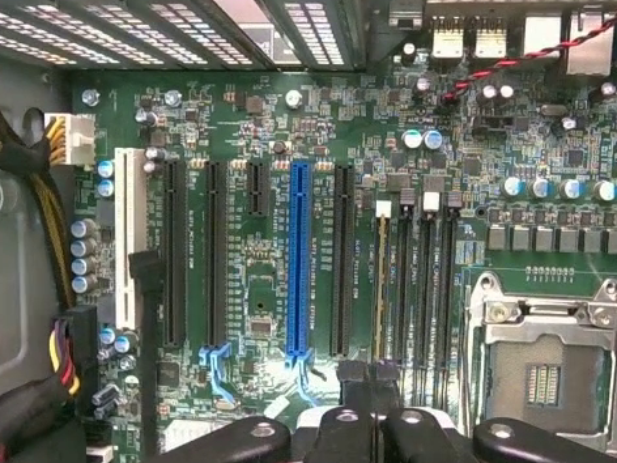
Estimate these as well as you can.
Give the depth of the spot at pixel column 428, row 28 relative to the camera. Tell me briefly.
=> Roughly 21.7 centimetres from the viewpoint.
What's the length of the vector from the spot at pixel column 428, row 28 to the spot at pixel column 464, row 293? Tell me briefly.
=> That's roughly 12.0 centimetres.
I'd like the distance from the camera to the spot at pixel column 479, row 101. Tell me briefly.
=> 22.3 centimetres, roughly.
What's the depth to the spot at pixel column 254, row 83? Tell me briefly.
=> The camera is 24.0 centimetres from the spot at pixel column 254, row 83.
